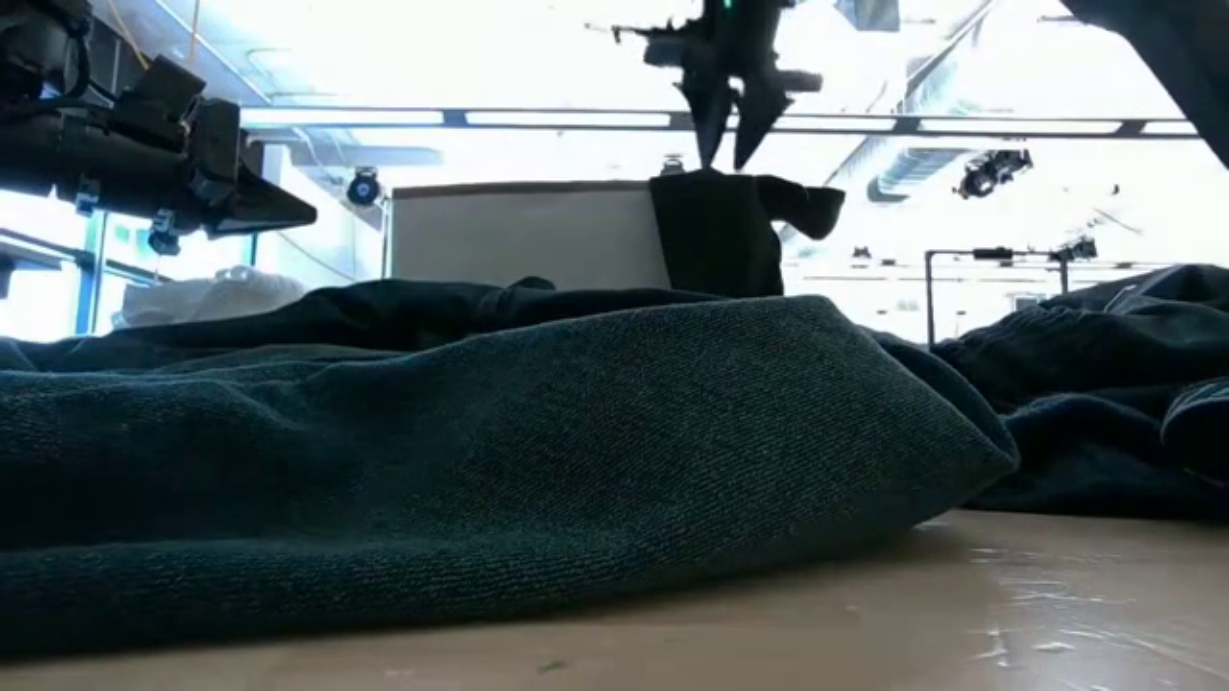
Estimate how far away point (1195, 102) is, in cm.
41.6
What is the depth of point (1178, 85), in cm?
42.2
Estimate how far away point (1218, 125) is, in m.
0.408
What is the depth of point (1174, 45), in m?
0.408
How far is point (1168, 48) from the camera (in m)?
0.414
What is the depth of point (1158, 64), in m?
0.428
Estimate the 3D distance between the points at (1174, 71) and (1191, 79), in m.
0.014
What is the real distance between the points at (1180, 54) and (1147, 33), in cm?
2.8
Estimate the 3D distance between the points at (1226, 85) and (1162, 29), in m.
0.053
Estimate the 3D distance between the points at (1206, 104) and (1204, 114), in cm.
0.8
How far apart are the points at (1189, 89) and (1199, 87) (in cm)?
0.8
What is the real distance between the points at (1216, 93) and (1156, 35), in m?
0.055
